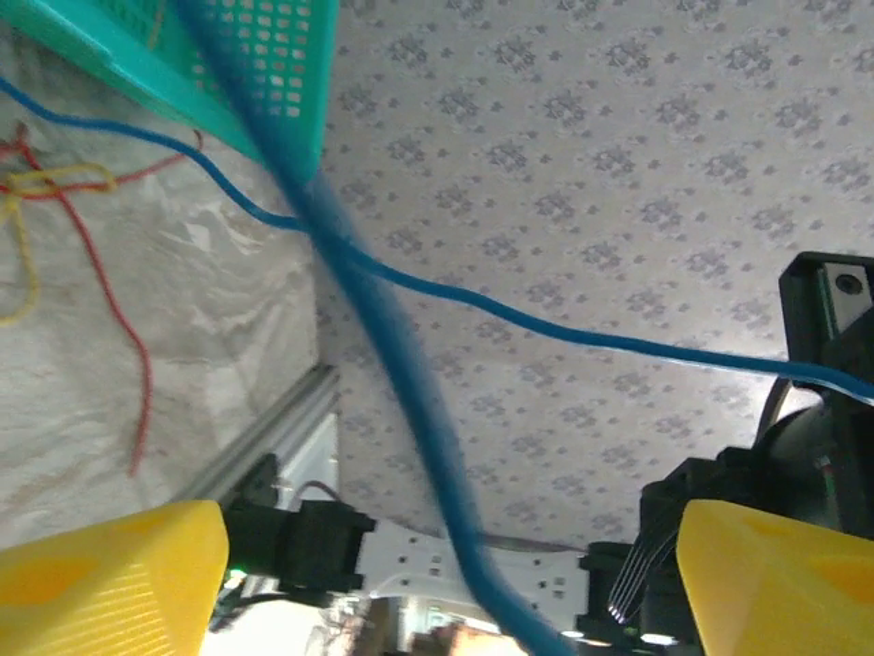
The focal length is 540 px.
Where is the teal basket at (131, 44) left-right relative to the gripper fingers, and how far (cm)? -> 12.7 centimeters left.
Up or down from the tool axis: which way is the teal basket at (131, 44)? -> Go up.
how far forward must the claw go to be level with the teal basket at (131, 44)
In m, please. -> That'd be 0.167 meters.
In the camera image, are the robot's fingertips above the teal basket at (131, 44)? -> No.
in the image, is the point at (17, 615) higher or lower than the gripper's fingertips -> In the image, the point at (17, 615) appears lower than the gripper's fingertips.
